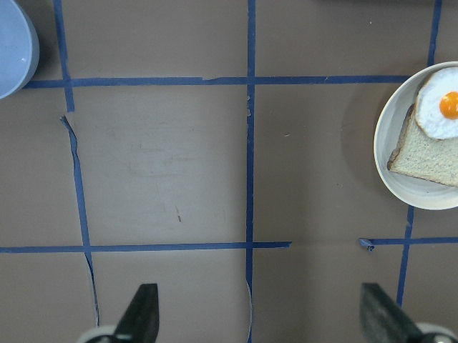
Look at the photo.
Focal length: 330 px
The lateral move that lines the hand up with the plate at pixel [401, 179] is 23 cm right.
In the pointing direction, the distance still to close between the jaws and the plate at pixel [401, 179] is 31 cm.
